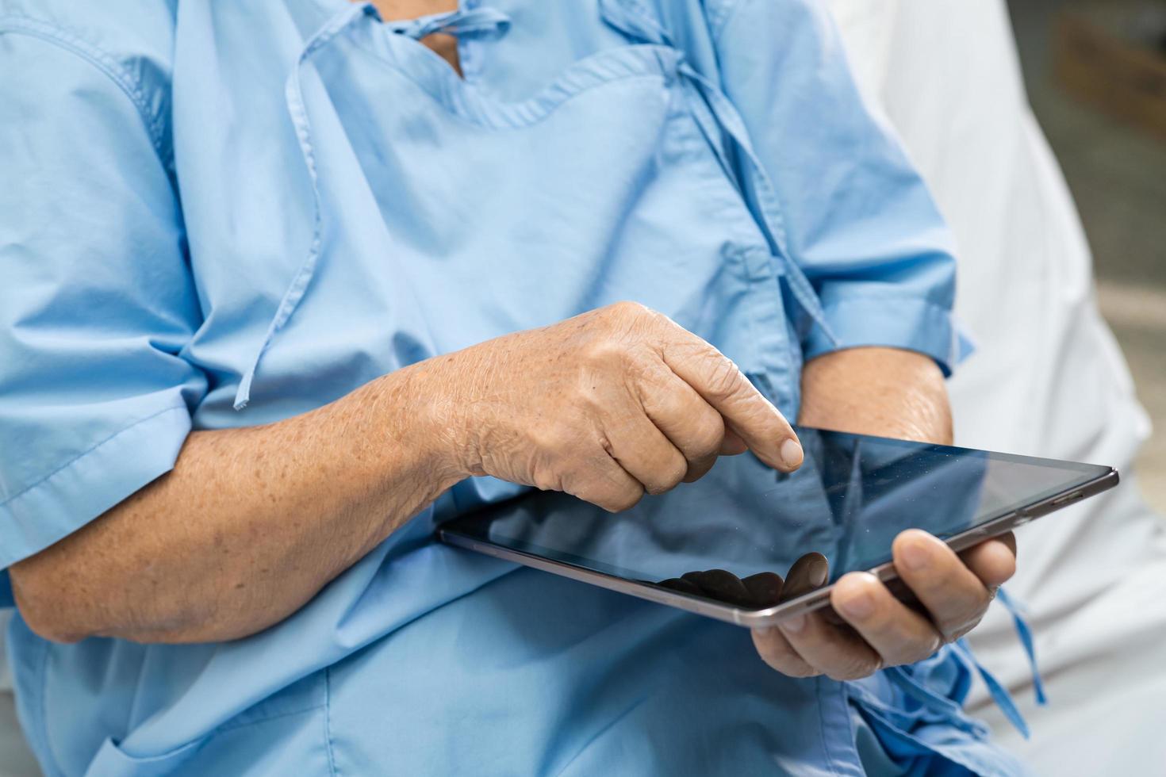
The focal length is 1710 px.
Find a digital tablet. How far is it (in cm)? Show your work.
Location: (778, 521)
Endpoints: (442, 540), (1114, 479)
Span in pixels = √((1114 - 442)² + (540 - 479)²) = 675 px
Real span ≈ 27.5 cm
Depth = focal length × real span / span in pixels = 1710 × 27.5 / 675 = 69.7 cm
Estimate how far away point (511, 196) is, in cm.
82.1
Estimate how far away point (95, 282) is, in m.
0.722
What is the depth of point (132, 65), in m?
0.741
